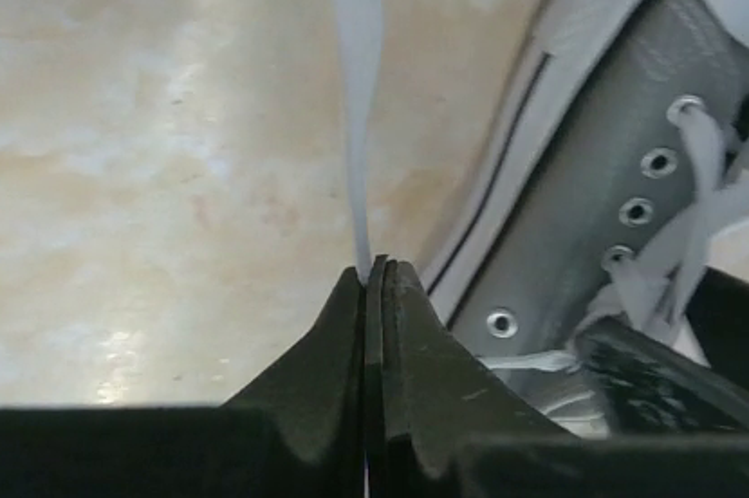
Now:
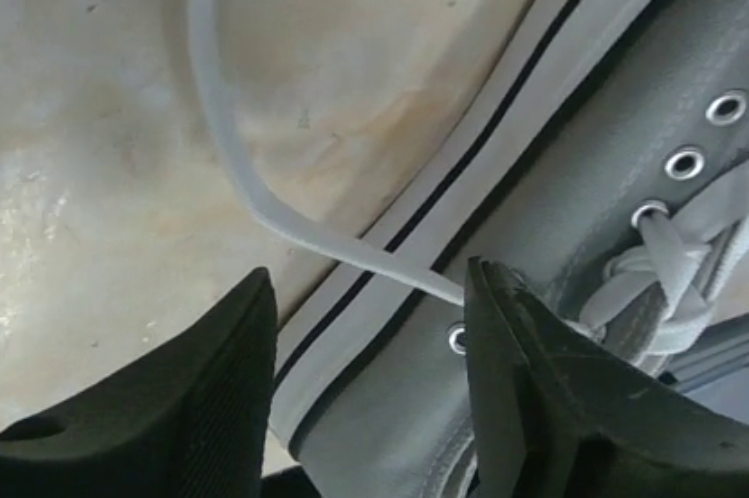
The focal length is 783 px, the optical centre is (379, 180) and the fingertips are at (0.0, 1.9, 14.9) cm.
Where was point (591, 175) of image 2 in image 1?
[559, 227]
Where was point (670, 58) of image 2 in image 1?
[601, 126]
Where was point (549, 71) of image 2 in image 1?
[520, 146]
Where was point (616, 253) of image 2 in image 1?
[593, 292]
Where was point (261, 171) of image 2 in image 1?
[303, 232]
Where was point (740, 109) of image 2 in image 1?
[671, 163]
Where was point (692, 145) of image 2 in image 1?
[639, 196]
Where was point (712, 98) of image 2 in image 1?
[641, 155]
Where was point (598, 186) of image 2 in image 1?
[566, 235]
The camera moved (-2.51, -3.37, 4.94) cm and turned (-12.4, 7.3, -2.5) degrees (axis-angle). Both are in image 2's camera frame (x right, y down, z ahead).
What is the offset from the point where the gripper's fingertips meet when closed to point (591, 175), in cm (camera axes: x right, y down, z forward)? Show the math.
Same point in image 1: (559, 227)
Lens distortion: small
With the camera's turn undone = (559, 227) rotated by (12.4, -7.3, 2.5) degrees = (459, 63)
Disparity in x = 459 − 591 = -132 px
Pixels from centre = 459 − 379 = 80 px
Depth = (focal length × move right − pixels from centre × move ahead) ÷ disparity = (783 × (-2.51) − 80 × 4.94) ÷ (-132) = (-1965.33 − 395.2) ÷ (-132) = -2360.53 ÷ (-132) = 17.9 cm
Right of the camera = (x − centre x) × depth ÷ focal length = (591 − 379) × 17.9 ÷ 783 = 4.8 cm
Down from the camera = (y − centre y) × depth ÷ focal length = (175 − 180) × 17.9 ÷ 783 = -0.1 cm
From the fingertips = (right, down, depth) − fingertips = (4.8, -0.1, 17.9) − (0.0, 1.9, 14.9) = (4.8, -2.0, 3.0) cm
If I closed now, would that point be between the fingertips? no
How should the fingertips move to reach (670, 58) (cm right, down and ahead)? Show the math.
Same point in image 1: (601, 126)
Lens distortion: small
With the camera's turn undone = (601, 126) rotated by (12.4, -7.3, 2.5) degrees = (508, -38)
Disparity in x = 508 − 670 = -162 px
Pixels from centre = 508 − 379 = 129 px
Depth = (focal length × move right − pixels from centre × move ahead) ÷ disparity = (783 × (-2.51) − 129 × 4.94) ÷ (-162) = (-1965.33 − 637.26) ÷ (-162) = -2602.59 ÷ (-162) = 16.1 cm
Right of the camera = (x − centre x) × depth ÷ focal length = (670 − 379) × 16.1 ÷ 783 = 6.0 cm
Down from the camera = (y − centre y) × depth ÷ focal length = (58 − 180) × 16.1 ÷ 783 = -2.5 cm
From the fingertips = (right, down, depth) − fingertips = (6.0, -2.5, 16.1) − (0.0, 1.9, 14.9) = (6.0, -4.4, 1.2) cm
If I closed now, would that point be between the fingertips? no
